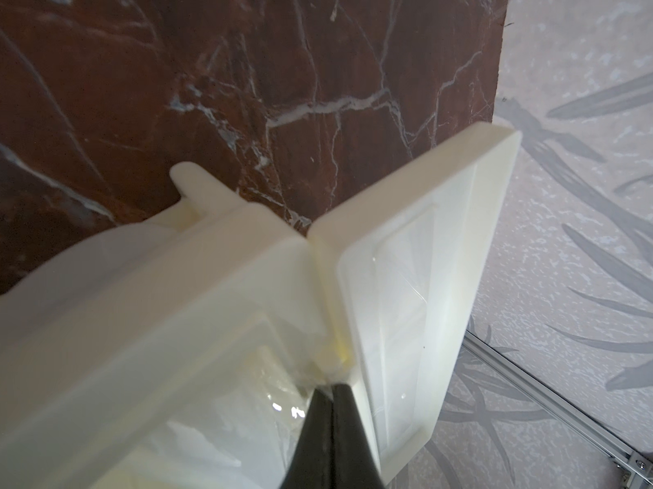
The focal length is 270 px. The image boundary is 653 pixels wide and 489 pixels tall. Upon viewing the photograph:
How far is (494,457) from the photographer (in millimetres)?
596

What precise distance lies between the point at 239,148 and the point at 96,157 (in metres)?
0.05

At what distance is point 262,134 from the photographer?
0.13 metres

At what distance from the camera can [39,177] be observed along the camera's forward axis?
0.09 m

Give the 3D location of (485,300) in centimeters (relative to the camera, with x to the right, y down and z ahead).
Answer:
(33.1, 11.0, 56.2)

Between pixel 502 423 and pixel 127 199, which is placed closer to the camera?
pixel 127 199

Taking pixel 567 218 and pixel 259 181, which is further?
pixel 567 218

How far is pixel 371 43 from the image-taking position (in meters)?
0.14

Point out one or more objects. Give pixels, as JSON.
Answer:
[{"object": "plastic wrap", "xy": [277, 397]}]

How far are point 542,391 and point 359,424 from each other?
764mm

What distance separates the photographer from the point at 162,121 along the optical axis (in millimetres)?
100

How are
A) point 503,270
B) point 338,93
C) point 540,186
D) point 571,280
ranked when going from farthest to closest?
1. point 503,270
2. point 571,280
3. point 540,186
4. point 338,93

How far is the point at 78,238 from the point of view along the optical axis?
0.324ft

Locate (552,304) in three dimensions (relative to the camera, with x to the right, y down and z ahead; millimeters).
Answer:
(358, 88, 425)

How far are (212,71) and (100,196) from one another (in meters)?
0.06

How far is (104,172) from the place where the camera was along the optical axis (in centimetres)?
9.5

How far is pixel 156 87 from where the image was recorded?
3.72 inches

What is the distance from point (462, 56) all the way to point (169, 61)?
7.66 inches
